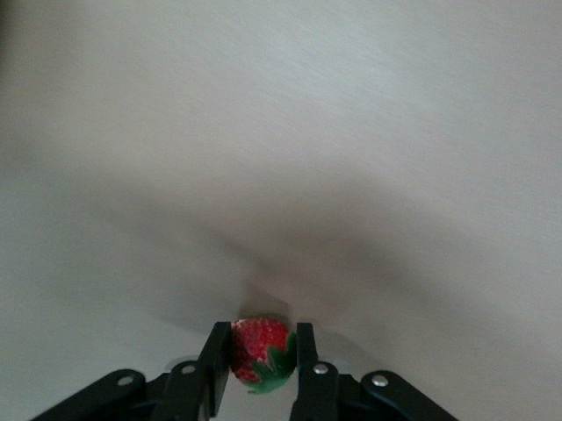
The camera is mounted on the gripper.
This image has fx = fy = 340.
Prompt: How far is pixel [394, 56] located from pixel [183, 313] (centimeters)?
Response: around 15.2 cm

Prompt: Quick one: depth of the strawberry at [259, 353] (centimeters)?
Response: around 14.1 cm

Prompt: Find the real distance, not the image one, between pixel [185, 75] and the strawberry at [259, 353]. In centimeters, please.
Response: around 12.2 cm

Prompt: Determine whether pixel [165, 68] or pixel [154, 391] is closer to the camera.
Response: pixel [154, 391]

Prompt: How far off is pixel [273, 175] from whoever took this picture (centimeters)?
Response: around 15.2 cm

